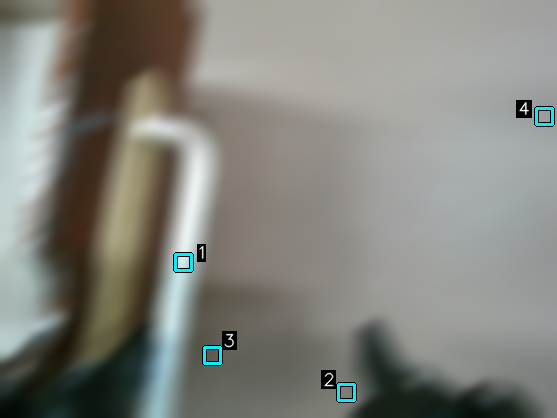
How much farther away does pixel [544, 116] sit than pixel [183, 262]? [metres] approx. 0.119 metres
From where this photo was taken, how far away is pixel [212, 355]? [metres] approx. 0.285 metres
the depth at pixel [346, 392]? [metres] approx. 0.262 metres
